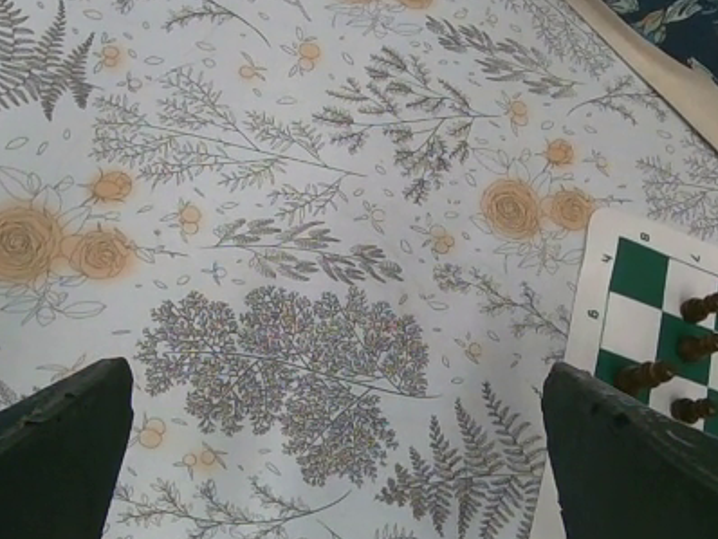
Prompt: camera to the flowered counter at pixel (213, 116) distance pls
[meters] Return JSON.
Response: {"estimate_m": 0.407}

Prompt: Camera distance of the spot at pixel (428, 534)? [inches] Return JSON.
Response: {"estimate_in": 14.3}

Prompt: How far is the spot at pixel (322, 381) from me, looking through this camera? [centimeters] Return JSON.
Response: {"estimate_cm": 37.4}

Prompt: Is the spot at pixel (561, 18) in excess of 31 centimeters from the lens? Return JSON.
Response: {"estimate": true}

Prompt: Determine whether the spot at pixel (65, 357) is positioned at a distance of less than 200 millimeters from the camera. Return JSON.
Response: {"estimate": false}

